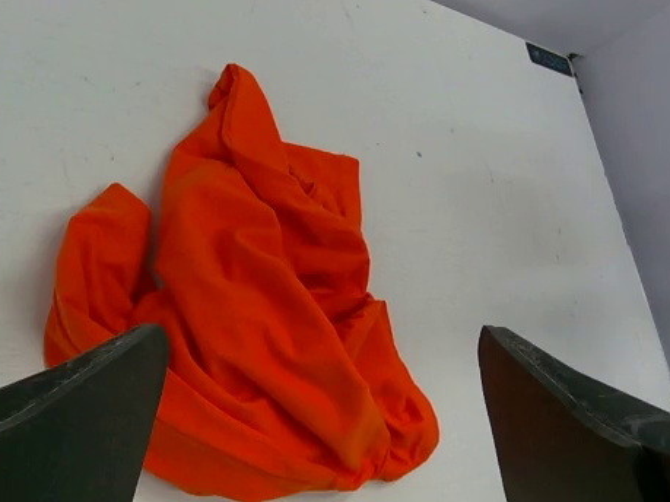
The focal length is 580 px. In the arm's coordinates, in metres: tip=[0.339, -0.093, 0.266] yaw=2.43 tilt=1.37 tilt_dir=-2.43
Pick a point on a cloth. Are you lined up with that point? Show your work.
Cloth: pixel (291, 396)
Spot straight below the gripper: (84, 446)
Gap right in the picture ≈ 0.097 m
Gap up in the picture ≈ 0.031 m
Picture right, in the arm's axes = (cos(yaw), sin(yaw)) = (cos(2.43), sin(2.43)) = (-0.757, 0.653)
Picture up, in the arm's axes = (-sin(yaw), cos(yaw)) = (-0.653, -0.757)
Move = gap right × picture right + gap up × picture up = 0.097 × (-0.757, 0.653) + 0.031 × (-0.653, -0.757) = (-0.094, 0.040) m
Target = tip + move = (0.339, -0.093) + (-0.094, 0.040) = (0.245, -0.053) m
Length of the move = √((-0.094)² + 0.040²) = 0.102 m
Lined up (within 0.02 m)? 0.102 ≥ 0.02, so no
